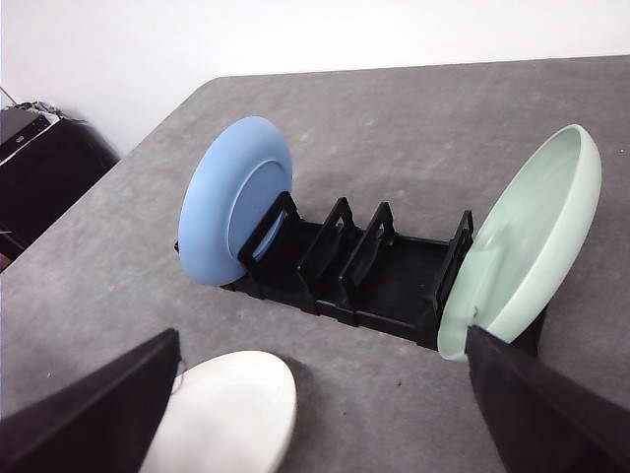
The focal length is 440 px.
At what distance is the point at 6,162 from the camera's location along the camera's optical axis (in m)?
1.493

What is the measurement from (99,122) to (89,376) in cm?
174.5

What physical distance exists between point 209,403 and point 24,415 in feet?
1.350

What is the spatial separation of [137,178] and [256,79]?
338mm

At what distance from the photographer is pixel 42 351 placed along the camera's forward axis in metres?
0.620

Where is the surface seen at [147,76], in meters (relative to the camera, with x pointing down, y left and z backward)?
(-0.433, 0.480, -1.219)

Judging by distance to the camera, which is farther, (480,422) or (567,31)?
(567,31)

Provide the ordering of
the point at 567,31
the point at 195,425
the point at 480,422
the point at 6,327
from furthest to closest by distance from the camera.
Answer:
the point at 6,327
the point at 567,31
the point at 195,425
the point at 480,422

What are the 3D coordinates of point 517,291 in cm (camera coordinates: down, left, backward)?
(3.3, -11.3, -26.0)

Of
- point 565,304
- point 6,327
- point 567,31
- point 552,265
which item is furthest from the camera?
point 6,327

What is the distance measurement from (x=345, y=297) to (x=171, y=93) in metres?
0.999

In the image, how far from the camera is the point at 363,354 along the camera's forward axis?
1.445 ft

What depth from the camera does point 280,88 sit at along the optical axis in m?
0.907

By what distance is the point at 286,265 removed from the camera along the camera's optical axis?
544 millimetres

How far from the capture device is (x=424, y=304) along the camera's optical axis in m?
0.444

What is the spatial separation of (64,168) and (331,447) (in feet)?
5.398

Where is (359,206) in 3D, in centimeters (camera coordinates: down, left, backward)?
(-3.8, -4.8, -58.6)

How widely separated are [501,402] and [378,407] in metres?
0.317

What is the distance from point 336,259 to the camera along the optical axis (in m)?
0.512

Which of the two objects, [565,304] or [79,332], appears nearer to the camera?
[565,304]

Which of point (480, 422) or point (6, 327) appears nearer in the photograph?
point (480, 422)

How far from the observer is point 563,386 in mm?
91

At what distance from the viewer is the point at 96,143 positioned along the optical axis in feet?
5.700
